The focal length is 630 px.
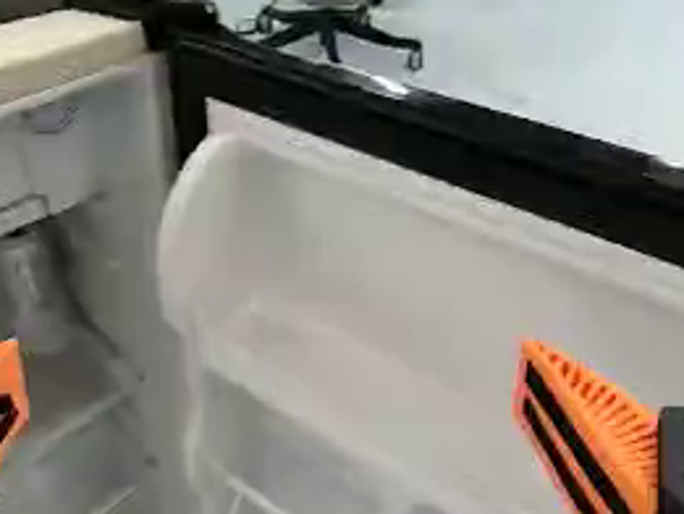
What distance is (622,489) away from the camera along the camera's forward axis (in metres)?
0.14

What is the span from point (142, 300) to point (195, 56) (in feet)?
0.87

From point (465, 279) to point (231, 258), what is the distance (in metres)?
0.13

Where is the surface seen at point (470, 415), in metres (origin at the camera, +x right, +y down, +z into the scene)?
(0.067, 0.085, 0.355)

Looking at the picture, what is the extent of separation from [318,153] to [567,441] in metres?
0.19

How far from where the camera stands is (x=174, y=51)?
333mm

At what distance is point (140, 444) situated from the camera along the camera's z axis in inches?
29.02

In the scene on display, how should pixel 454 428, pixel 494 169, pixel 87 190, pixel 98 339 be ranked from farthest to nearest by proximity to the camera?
pixel 98 339
pixel 87 190
pixel 454 428
pixel 494 169

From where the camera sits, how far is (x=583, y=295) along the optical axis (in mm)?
286

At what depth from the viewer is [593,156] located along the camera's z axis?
0.26 m

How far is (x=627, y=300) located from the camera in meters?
0.28

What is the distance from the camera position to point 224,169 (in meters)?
0.33

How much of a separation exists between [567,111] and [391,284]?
1839 mm

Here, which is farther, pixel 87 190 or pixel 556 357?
pixel 87 190

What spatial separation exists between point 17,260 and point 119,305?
0.10 meters

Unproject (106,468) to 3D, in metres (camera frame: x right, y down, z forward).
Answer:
(-0.275, 0.245, 0.714)

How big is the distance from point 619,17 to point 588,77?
666 mm

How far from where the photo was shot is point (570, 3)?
9.017 ft

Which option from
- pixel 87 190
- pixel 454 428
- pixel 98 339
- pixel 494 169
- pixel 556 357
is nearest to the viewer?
pixel 556 357

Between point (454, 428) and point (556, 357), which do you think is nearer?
point (556, 357)

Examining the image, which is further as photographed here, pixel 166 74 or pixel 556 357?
pixel 166 74

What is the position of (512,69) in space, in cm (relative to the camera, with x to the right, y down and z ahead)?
(57.6, -64.8, 220.4)

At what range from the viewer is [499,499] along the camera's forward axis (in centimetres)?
34.5
